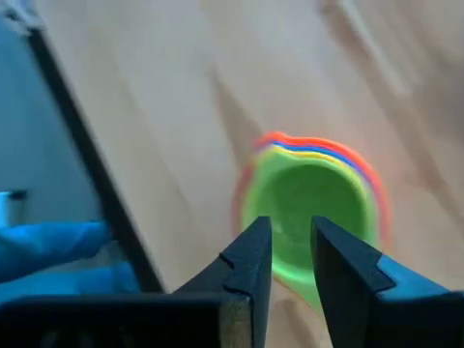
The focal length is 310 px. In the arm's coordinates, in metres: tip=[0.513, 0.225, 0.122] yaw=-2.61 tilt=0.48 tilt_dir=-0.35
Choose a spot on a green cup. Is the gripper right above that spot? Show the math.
Green cup: at (302, 213)
Spot straight below the gripper: (321, 209)
Gap right in the picture ≈ -0.010 m
Gap up in the picture ≈ -0.002 m
Picture right, in the arm's axes = (cos(yaw), sin(yaw)) = (cos(-2.61), sin(-2.61)) = (-0.862, -0.507)
Picture up, in the arm's axes = (-sin(yaw), cos(yaw)) = (0.507, -0.862)
Move = gap right * picture right + gap up * picture up = -0.010 * (-0.862, -0.507) + (-0.002) * (0.507, -0.862) = (0.008, 0.007) m
Target = tip + move = (0.513, 0.225) + (0.008, 0.007) = (0.521, 0.232) m
Distance to move = sqrt(0.008^2 + 0.007^2) = 0.011 m
Lined up (within 0.02 m)? 0.011 < 0.02, so yes
